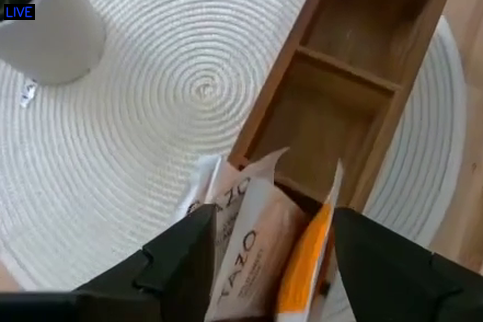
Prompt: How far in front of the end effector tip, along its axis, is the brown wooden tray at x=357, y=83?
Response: 120 mm.

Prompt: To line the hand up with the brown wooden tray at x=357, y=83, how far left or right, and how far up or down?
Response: Right by 54 mm and up by 28 mm.

